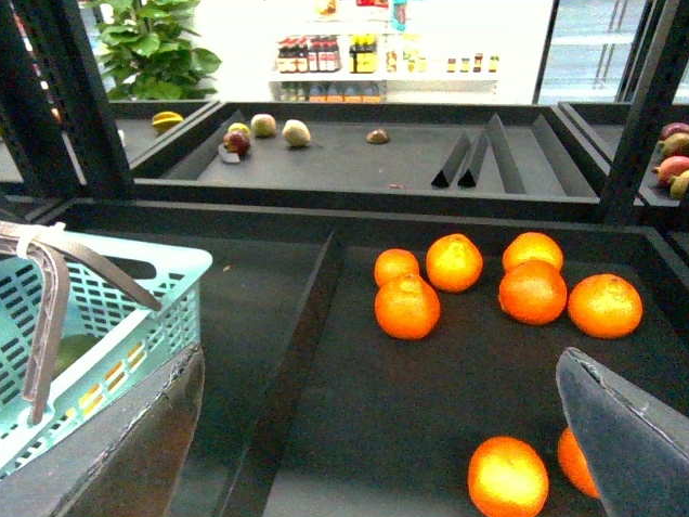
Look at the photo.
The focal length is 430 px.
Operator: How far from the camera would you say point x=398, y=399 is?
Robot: 57.9 cm.
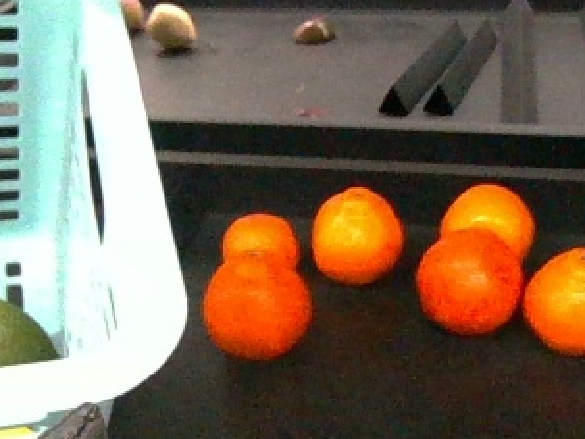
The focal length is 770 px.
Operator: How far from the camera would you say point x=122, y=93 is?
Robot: 33.3 cm.
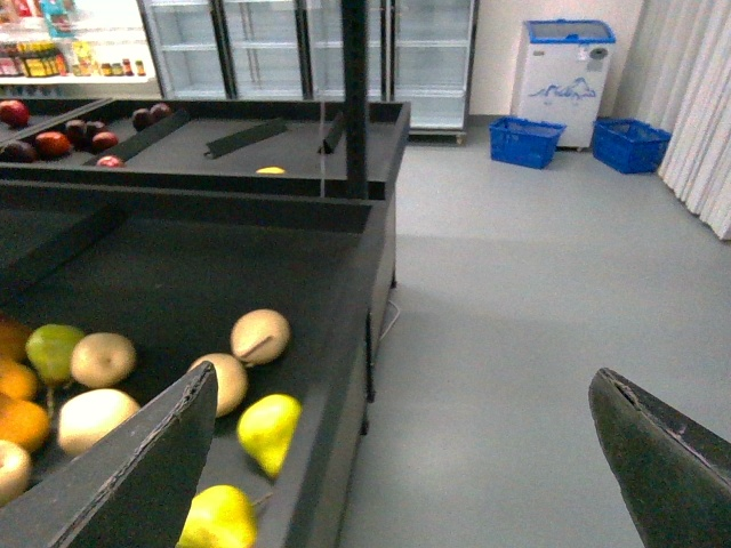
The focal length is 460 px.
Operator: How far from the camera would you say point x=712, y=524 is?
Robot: 6.9 cm.
